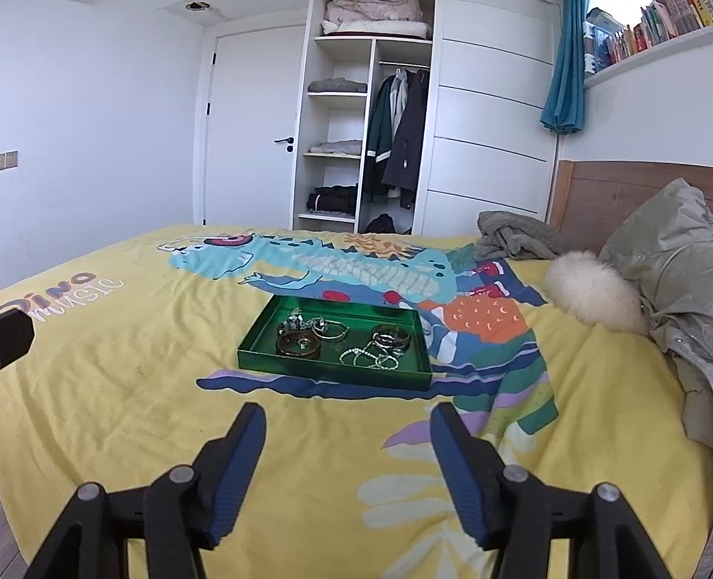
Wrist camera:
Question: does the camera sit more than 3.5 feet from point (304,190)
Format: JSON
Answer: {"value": true}

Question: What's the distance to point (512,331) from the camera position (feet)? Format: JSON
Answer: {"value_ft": 2}

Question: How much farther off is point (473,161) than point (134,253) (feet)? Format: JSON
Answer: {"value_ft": 2}

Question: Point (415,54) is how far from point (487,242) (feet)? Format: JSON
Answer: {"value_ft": 5}

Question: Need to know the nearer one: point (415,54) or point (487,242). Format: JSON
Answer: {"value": "point (487,242)"}

